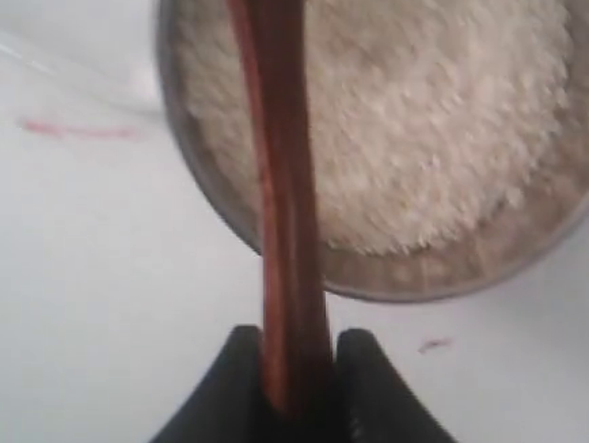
(1) Range to the rice at (428, 97)?
Solution: Roughly 209 mm
(2) Let me know the depth of the spot at (433, 436).
Solution: Roughly 83 mm
(3) Which is nearest the camera out of the spot at (448, 56) and the spot at (352, 359)?
Solution: The spot at (352, 359)
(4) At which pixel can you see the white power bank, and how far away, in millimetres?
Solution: No white power bank in view
